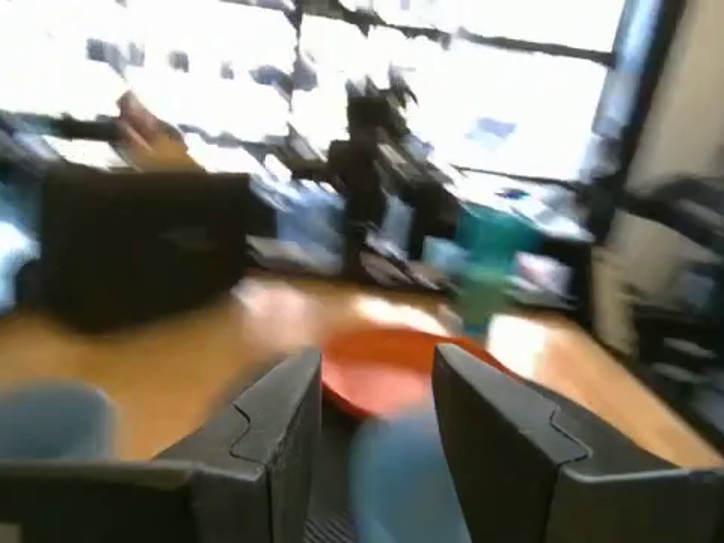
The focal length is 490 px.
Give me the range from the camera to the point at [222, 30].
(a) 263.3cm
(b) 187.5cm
(a) 263.3cm
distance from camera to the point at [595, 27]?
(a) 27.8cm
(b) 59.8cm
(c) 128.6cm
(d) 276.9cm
(d) 276.9cm
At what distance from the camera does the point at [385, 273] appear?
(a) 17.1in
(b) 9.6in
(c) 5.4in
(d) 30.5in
(d) 30.5in
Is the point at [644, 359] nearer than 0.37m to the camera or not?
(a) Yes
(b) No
(b) No
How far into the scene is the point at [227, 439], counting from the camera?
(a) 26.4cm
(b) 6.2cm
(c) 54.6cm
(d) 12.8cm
(b) 6.2cm
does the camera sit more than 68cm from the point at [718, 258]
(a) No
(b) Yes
(b) Yes
